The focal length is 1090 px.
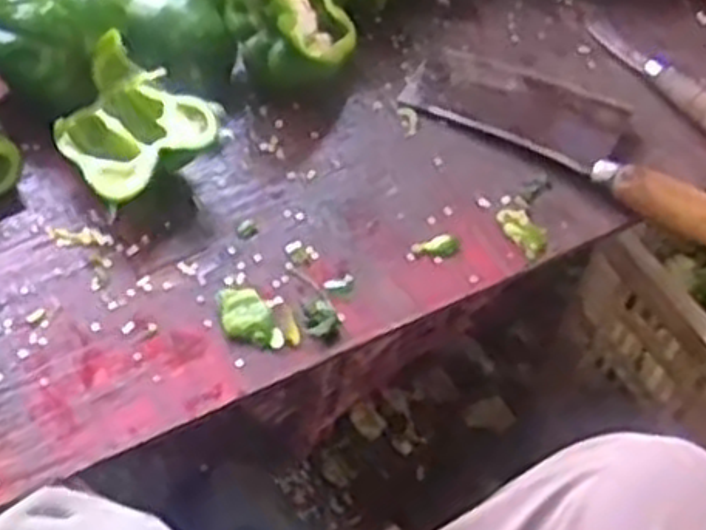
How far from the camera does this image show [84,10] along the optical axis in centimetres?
71.6

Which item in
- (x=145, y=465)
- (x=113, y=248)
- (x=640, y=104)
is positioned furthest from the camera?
(x=145, y=465)

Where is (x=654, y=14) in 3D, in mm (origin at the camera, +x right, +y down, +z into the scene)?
(244, -204, 905)

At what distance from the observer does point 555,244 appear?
0.72m

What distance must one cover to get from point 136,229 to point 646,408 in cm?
43.7

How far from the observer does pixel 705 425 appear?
0.84m

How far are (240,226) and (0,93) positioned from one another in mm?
197

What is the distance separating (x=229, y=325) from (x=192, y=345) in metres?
0.03

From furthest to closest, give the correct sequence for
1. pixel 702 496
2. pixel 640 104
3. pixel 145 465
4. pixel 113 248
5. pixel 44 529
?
pixel 145 465 > pixel 640 104 > pixel 113 248 > pixel 702 496 > pixel 44 529

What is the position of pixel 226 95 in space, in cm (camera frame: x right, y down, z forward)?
(-9.2, -12.4, 78.8)

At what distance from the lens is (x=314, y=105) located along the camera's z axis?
0.79 m

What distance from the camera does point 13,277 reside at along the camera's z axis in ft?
2.15

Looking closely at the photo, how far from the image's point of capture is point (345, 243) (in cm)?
71.2

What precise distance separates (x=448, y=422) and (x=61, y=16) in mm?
530

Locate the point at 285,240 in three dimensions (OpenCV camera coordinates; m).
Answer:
(-0.044, -0.016, 0.706)

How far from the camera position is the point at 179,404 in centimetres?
61.5

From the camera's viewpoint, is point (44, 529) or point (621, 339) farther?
point (621, 339)

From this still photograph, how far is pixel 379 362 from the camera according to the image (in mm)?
1005

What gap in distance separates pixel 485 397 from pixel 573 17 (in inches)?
14.11

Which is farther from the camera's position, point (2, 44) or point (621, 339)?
point (621, 339)

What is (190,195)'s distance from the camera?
73.0 cm

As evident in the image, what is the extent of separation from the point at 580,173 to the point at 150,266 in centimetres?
30.4
